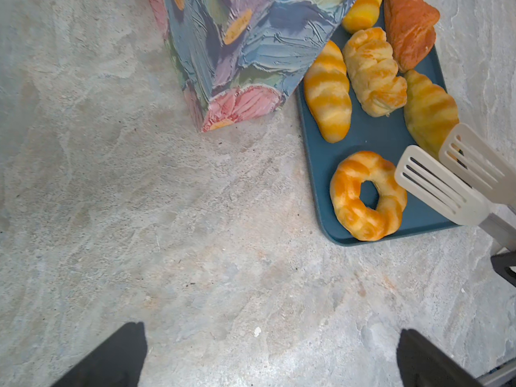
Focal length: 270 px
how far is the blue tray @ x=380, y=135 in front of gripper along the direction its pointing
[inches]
12.4 inches

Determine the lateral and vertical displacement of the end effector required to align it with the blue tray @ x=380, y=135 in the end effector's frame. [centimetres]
right by 15.9 centimetres, down by 3.8 centimetres

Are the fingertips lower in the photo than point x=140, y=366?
no

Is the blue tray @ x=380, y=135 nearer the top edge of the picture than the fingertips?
yes

